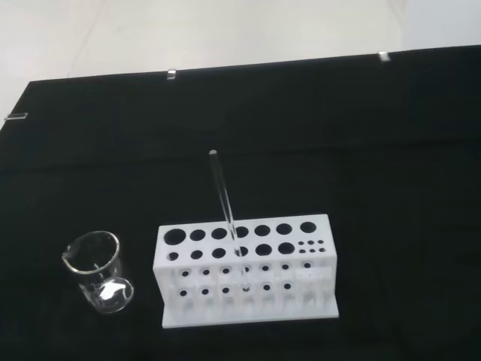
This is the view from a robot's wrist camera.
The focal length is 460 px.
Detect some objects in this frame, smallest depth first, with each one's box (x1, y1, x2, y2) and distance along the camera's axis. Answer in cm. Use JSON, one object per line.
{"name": "glass stirring rod", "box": [209, 150, 250, 292], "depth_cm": 48.3}
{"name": "clear glass beaker", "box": [62, 231, 134, 314], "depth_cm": 62.0}

